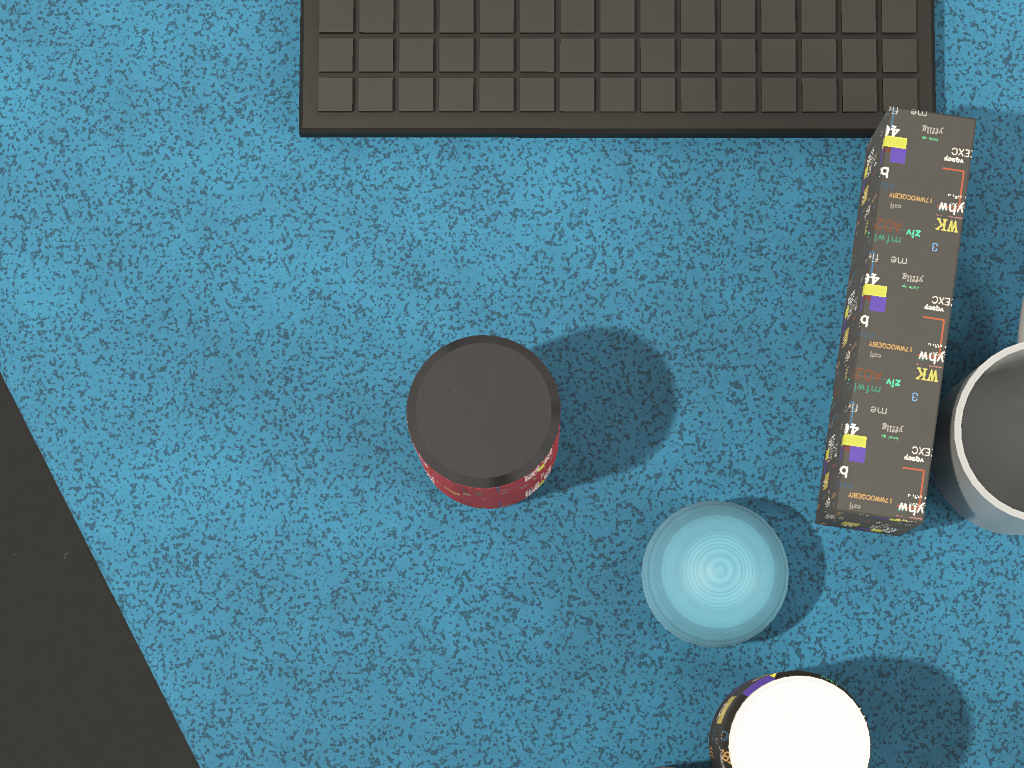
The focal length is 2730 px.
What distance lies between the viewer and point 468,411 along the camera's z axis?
1162mm

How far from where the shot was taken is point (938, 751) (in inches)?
49.75

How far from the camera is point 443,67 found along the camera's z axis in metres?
1.288

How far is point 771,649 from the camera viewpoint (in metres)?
1.270

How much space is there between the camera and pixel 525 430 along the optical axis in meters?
1.161

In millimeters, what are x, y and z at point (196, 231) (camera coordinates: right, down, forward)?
(-150, -72, 1296)

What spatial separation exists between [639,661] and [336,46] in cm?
32.2

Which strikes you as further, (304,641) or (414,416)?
(304,641)

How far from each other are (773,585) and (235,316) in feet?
0.936

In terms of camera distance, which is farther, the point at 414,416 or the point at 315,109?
the point at 315,109

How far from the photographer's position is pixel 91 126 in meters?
1.303

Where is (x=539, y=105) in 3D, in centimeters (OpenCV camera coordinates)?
(1.3, -13.1, 128.5)

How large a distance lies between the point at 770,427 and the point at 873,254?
4.57 inches

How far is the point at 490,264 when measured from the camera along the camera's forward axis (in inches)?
50.92

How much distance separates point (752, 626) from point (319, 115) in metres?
0.315

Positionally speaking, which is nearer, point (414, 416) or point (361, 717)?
point (414, 416)

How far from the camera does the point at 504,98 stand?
4.218 ft

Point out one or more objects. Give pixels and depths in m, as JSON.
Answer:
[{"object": "can", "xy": [485, 420], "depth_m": 1.161}]
